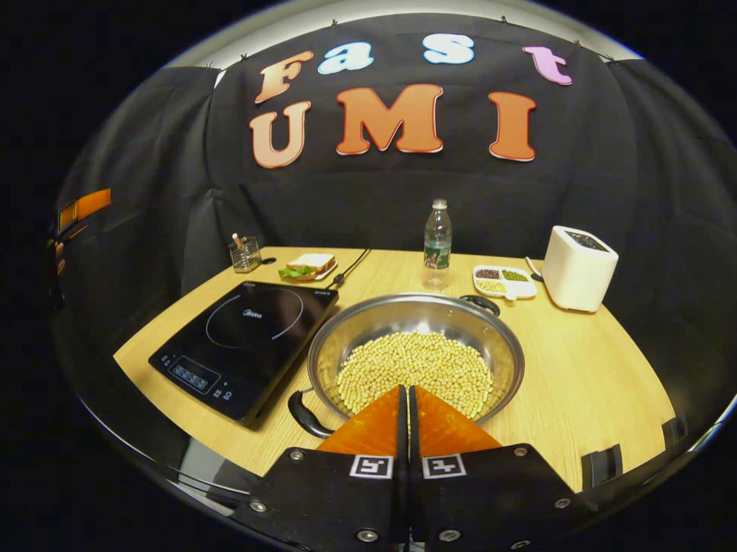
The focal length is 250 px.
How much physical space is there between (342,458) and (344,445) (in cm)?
1.6

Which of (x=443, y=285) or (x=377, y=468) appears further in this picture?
(x=443, y=285)

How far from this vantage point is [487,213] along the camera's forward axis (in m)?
0.71

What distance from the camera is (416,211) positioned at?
782 millimetres

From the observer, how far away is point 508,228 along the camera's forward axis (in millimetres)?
707

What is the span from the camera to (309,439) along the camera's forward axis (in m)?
0.22

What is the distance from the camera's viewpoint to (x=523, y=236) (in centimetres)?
70.0

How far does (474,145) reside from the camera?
61.8 cm

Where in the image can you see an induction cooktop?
(246, 341)

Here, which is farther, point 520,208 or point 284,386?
point 520,208

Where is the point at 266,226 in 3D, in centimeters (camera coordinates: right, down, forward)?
(-43.6, -24.4, 99.6)

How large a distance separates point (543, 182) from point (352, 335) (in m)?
0.74

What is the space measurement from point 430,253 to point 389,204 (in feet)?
1.22

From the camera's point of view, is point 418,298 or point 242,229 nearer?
point 418,298

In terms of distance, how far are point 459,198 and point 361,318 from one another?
574 millimetres

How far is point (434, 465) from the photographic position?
0.06 meters

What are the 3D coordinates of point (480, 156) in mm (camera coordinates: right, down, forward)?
(319, -418, 629)

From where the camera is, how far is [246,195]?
3.097 ft

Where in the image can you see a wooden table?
(587, 383)
